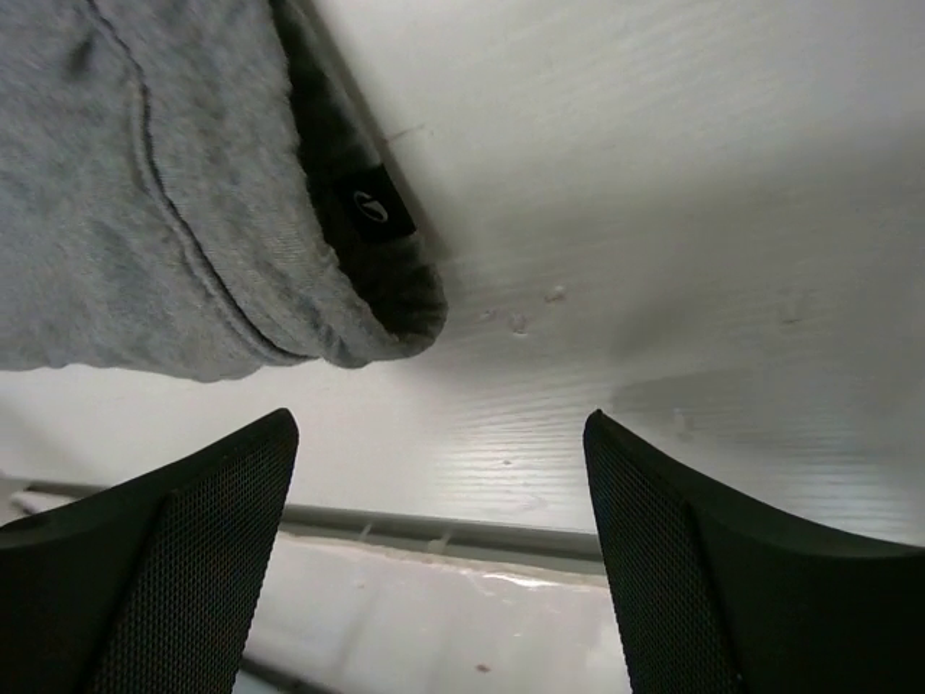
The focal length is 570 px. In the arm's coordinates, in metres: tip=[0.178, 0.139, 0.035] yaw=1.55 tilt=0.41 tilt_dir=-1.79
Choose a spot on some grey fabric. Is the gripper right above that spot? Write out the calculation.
Grey fabric: pixel (171, 246)
Spot straight below the gripper: (475, 356)
Error right in the picture: about -0.071 m
Error up in the picture: about 0.037 m
Picture right, in the arm's axes = (cos(yaw), sin(yaw)) = (cos(1.55), sin(1.55)) = (0.021, 1.000)
Picture up, in the arm's axes = (-sin(yaw), cos(yaw)) = (-1.000, 0.021)
Move = error right * picture right + error up * picture up = -0.071 * (0.021, 1.000) + 0.037 * (-1.000, 0.021) = (-0.038, -0.070) m
Target = tip + move = (0.178, 0.139) + (-0.038, -0.070) = (0.140, 0.069) m
Distance to move = sqrt((-0.038)^2 + (-0.070)^2) = 0.080 m
Lined up (within 0.02 m)? 0.080 >= 0.02, so no
